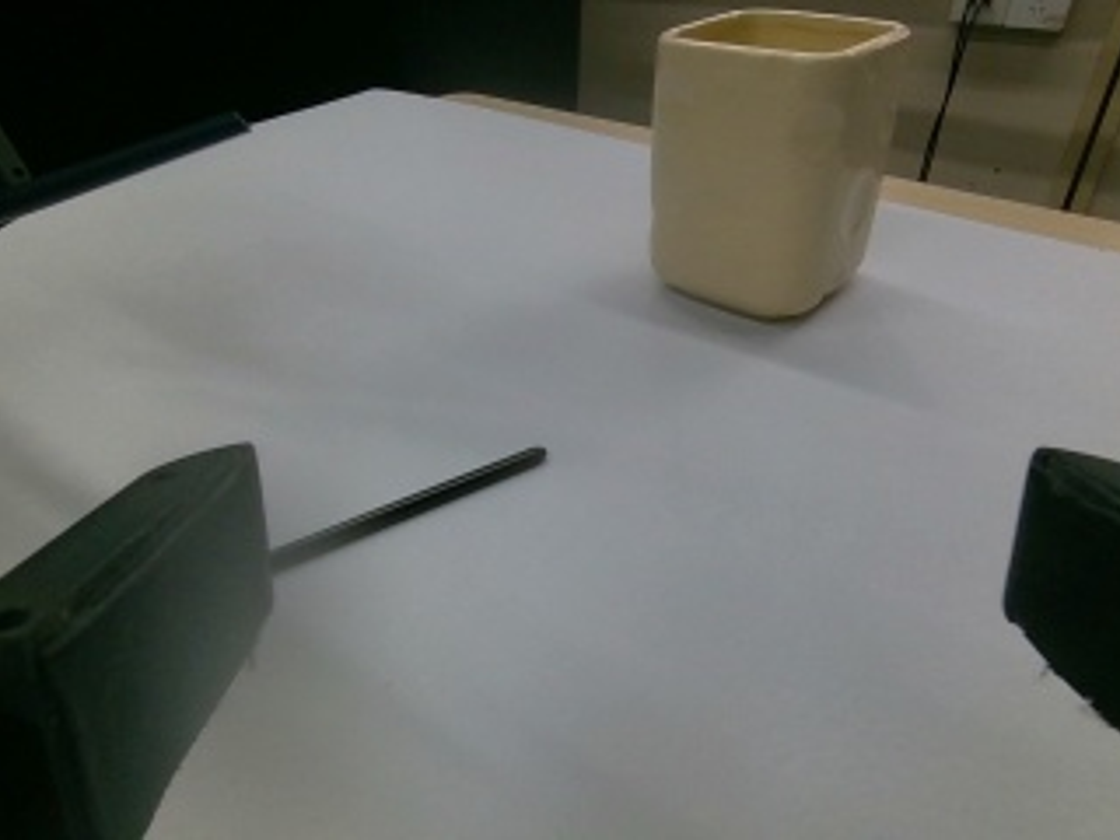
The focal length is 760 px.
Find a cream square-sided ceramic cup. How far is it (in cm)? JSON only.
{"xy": [775, 78], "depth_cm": 27.1}
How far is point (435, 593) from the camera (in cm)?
21.6
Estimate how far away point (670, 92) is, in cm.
30.3
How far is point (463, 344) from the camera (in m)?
0.33
